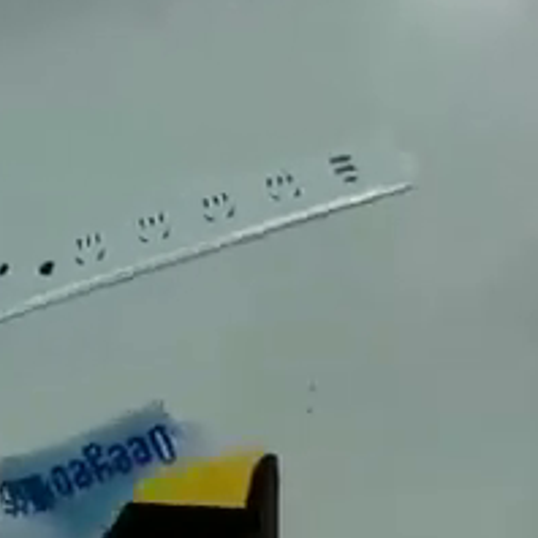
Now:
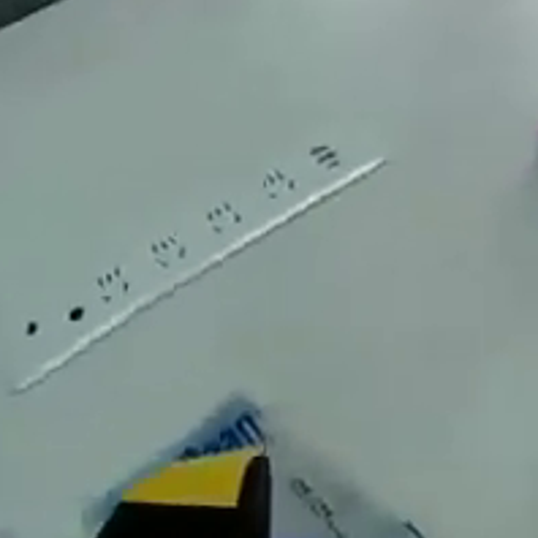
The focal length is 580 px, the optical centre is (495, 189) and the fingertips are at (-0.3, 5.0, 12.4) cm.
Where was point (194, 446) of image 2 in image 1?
[98, 444]
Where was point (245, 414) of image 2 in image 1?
[160, 425]
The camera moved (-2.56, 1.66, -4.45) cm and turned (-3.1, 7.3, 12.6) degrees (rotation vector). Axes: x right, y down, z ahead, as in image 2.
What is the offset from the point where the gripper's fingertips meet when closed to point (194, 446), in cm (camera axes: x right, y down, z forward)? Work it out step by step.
In image 1: (98, 444)
Lens distortion: too large to triangulate
Depth by eye: about 20.9 cm
Right of the camera: about -13.1 cm
Down from the camera: about 11.2 cm
From the fingertips = (right, down, depth) - fingertips = (-13.1, 11.2, 20.9) - (-0.3, 5.0, 12.4) = (-12.8, 6.2, 8.5) cm
Would closing now pinch that exact spot? no
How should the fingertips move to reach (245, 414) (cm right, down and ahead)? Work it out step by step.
In image 1: (160, 425)
Lens distortion: too large to triangulate
Depth by eye: about 22.7 cm
Right of the camera: about -11.1 cm
Down from the camera: about 10.0 cm
From the fingertips = (right, down, depth) - fingertips = (-11.1, 10.0, 22.7) - (-0.3, 5.0, 12.4) = (-10.8, 5.0, 10.3) cm
Would closing now pinch that exact spot? no
